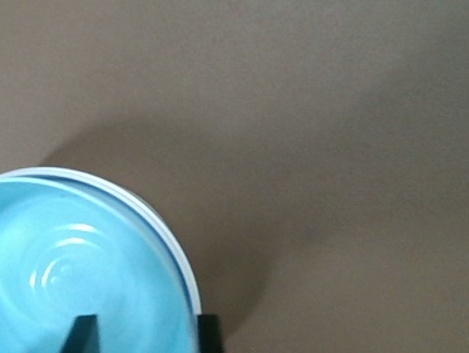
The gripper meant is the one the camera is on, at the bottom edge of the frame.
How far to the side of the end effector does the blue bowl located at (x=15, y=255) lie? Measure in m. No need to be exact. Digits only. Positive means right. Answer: -0.06
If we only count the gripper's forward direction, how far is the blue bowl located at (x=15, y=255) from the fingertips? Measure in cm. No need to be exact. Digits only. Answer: 5
